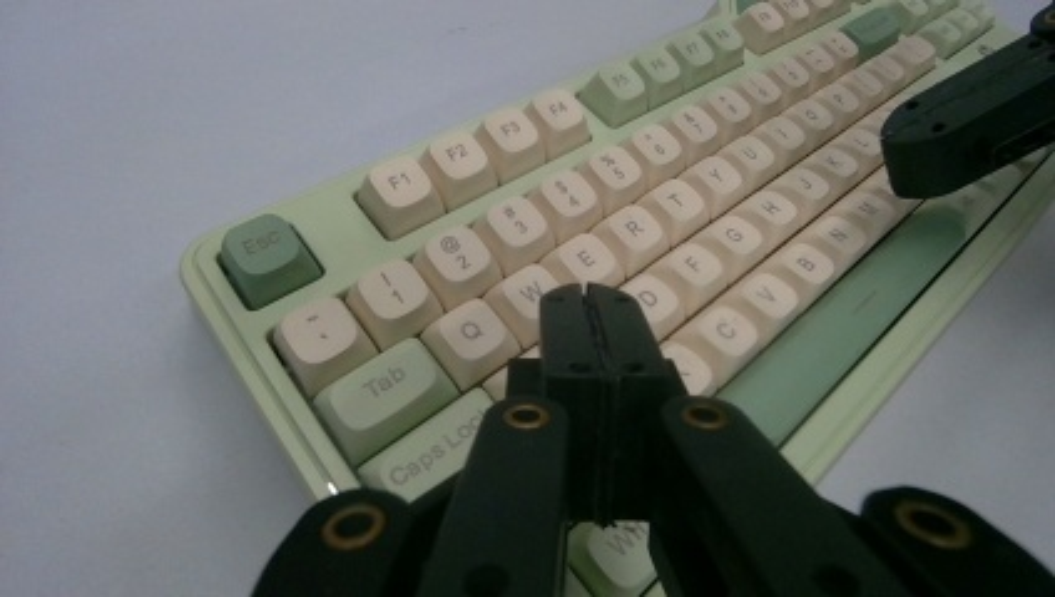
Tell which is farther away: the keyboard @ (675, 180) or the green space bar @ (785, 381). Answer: The keyboard.
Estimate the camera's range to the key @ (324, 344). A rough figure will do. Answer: Approx. 12 centimetres.
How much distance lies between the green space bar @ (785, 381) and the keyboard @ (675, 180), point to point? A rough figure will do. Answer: Approx. 7 centimetres.
